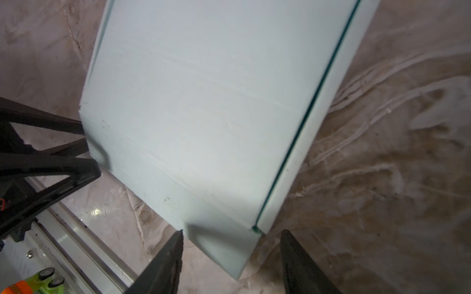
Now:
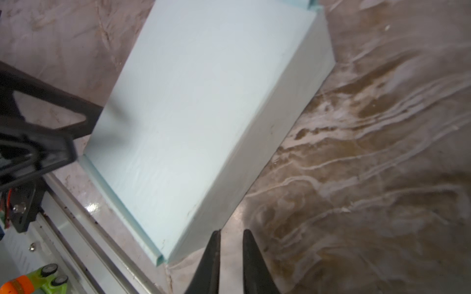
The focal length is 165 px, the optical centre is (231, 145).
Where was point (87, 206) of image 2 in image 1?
[76, 212]
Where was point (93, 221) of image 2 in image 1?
[82, 225]
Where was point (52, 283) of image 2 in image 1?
[49, 285]
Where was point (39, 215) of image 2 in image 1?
[33, 224]
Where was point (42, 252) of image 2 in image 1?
[39, 258]
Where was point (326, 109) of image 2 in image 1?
hidden
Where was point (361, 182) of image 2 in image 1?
[311, 168]
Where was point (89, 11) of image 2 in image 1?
[59, 21]
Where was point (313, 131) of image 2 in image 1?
hidden
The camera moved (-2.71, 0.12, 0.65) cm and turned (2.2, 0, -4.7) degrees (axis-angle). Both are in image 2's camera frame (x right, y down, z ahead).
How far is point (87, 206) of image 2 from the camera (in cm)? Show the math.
Same point in image 1: (76, 212)
Lens distortion: small
With the camera's turn undone = (76, 212) rotated by (-2.2, 0, 4.7) degrees = (68, 206)
Shift in x = 68 - 87 = -19 px
Pixels from centre = 68 - 231 = -163 px
Depth = (focal length · move right - pixels from centre · move ahead) / shift = (165 · (-2.71) - (-163) · 0.65) / (-19) = (-447.15 - (-105.95)) / (-19) = -341.2 / (-19) = 18.0 cm
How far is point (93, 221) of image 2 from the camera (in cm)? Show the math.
Same point in image 1: (82, 225)
Lens distortion: small
With the camera's turn undone = (82, 225) rotated by (-2.2, 0, 4.7) degrees = (73, 220)
Shift in x = 73 - 93 = -20 px
Pixels from centre = 73 - 231 = -158 px
Depth = (focal length · move right - pixels from centre · move ahead) / shift = (165 · (-2.71) - (-158) · 0.65) / (-20) = (-447.15 - (-102.7)) / (-20) = -344.45 / (-20) = 17.2 cm
